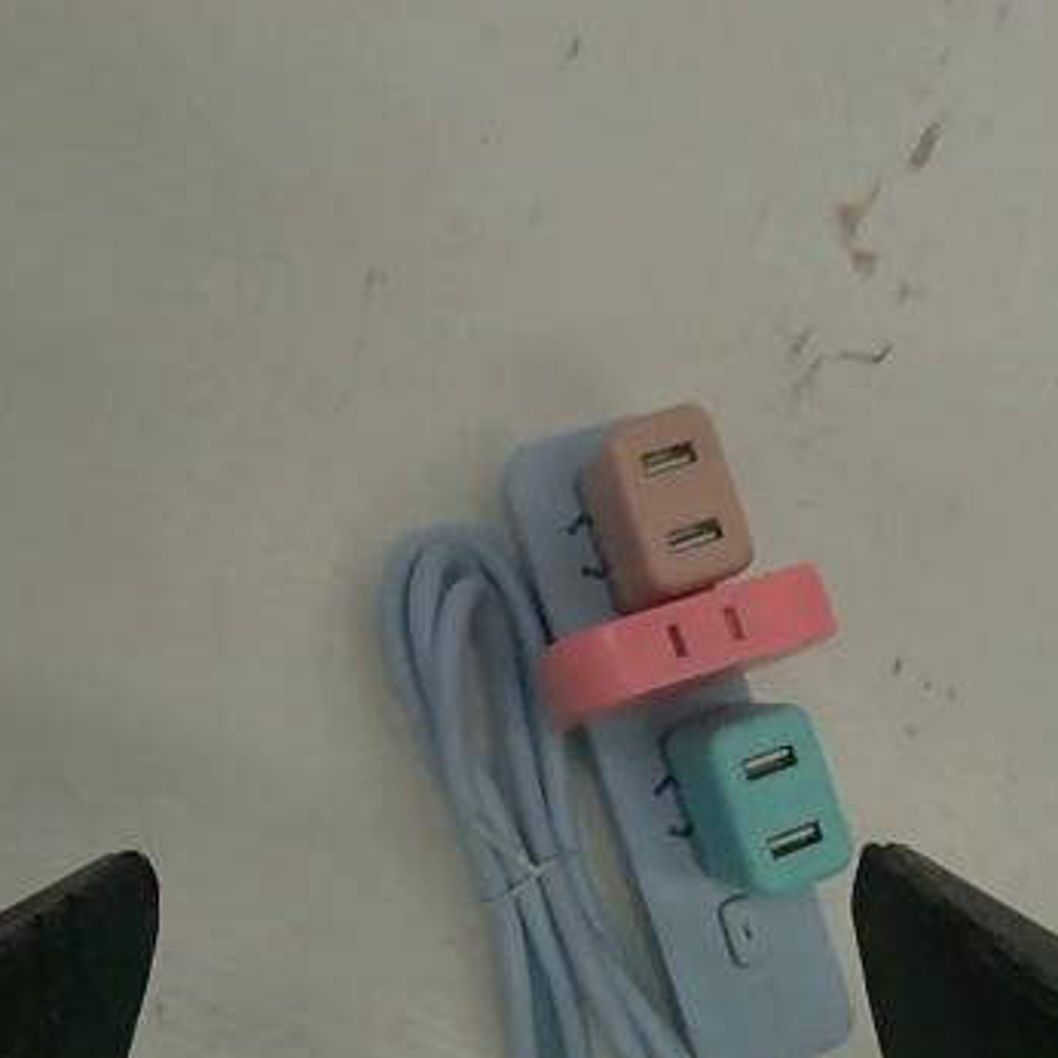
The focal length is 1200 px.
1. The teal USB plug should sit in the middle of the final image. Trimming is not allowed, only adding canvas: which side, right or left?
Options: right | left
right
2. Which vertical rule-of-thirds line is the teal USB plug farther from: right or left?
Options: right | left
left
3. Which way must the camera pan, right or left, for the light blue socket strip to leave the frame without ever passing the middle?
Options: left | right
left
